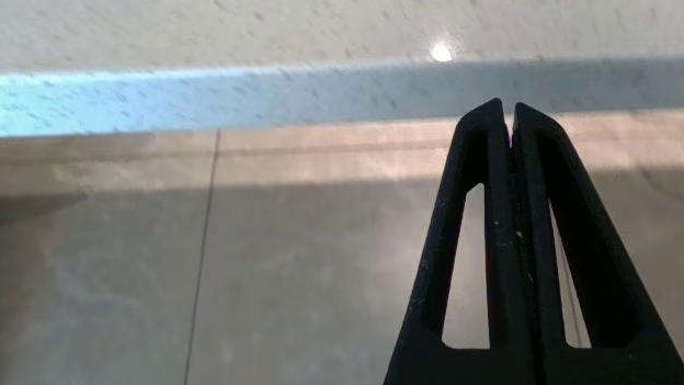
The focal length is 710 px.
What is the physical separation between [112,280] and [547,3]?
43.44 inches

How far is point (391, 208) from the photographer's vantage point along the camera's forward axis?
1306 mm

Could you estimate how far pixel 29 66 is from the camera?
1.096 ft

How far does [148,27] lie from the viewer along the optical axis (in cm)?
34.2

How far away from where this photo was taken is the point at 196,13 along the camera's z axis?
1.134 ft

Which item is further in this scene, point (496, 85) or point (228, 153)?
point (228, 153)

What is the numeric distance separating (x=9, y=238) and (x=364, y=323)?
65.3cm

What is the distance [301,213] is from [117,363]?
1.266 feet

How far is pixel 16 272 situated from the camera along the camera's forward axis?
1319 mm

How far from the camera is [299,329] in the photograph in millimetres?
1214

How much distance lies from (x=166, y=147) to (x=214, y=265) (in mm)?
273

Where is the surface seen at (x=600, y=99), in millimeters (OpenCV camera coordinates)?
(126, -46, 335)

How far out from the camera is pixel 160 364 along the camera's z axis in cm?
121.1

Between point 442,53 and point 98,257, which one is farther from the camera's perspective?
point 98,257

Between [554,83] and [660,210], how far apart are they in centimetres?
103.6

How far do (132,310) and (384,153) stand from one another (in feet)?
1.70

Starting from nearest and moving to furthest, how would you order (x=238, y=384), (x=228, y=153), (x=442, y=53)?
(x=442, y=53) → (x=238, y=384) → (x=228, y=153)

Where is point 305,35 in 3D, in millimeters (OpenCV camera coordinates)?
(-17, -73, 333)

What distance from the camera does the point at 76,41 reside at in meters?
0.34

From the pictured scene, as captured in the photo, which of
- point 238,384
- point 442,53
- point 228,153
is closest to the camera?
point 442,53

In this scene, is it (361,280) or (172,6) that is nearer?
(172,6)

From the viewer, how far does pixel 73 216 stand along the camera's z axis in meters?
1.36

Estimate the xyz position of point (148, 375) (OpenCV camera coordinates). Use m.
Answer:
(-0.305, 0.291, 1.205)
